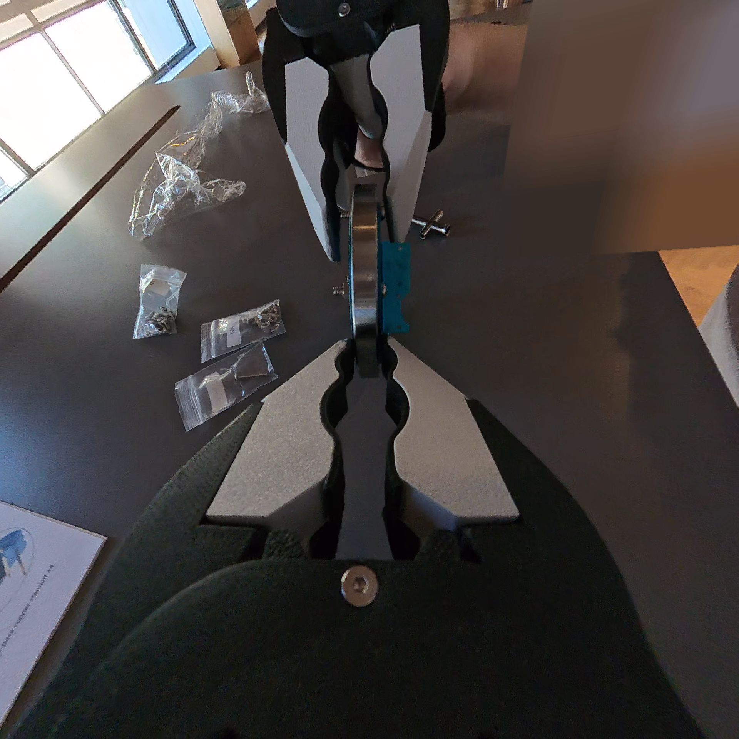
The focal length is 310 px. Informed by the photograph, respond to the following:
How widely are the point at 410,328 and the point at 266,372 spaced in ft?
0.328

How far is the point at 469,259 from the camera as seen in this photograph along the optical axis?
0.230 metres

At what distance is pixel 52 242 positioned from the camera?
0.358 m

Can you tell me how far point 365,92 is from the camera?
0.181 metres

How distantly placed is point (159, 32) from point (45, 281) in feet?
20.102

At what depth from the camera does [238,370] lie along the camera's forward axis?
210 mm

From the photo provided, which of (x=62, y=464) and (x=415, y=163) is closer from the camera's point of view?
(x=415, y=163)

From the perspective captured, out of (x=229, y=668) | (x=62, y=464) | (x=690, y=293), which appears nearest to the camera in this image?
(x=229, y=668)

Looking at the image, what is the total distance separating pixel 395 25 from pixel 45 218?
1.620ft

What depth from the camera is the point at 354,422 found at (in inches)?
7.00

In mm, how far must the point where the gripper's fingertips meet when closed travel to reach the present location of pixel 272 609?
118

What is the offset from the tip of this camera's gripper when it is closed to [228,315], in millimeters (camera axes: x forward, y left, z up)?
(90, 110, 28)

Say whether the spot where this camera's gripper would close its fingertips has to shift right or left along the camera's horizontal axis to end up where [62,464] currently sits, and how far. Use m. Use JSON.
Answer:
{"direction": "left", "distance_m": 0.195}

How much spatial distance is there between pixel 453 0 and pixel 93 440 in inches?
253.82

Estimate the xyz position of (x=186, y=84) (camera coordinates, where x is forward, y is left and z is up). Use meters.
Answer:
(0.599, 0.354, 0.551)

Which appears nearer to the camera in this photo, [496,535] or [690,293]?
[496,535]

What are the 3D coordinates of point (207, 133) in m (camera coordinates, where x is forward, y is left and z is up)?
(0.420, 0.219, 0.320)

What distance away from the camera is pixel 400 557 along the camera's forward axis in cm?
14.0

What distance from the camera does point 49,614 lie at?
0.500ft

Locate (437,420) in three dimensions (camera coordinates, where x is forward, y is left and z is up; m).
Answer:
(0.088, -0.019, -0.015)

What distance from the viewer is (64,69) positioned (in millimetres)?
3056

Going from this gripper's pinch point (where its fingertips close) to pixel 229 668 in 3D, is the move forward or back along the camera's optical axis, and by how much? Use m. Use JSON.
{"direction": "back", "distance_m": 0.111}

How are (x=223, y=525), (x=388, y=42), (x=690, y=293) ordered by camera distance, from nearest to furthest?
(x=223, y=525)
(x=388, y=42)
(x=690, y=293)

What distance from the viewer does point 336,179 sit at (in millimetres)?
172

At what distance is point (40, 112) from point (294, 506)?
4.824 metres

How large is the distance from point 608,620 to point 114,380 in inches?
11.40
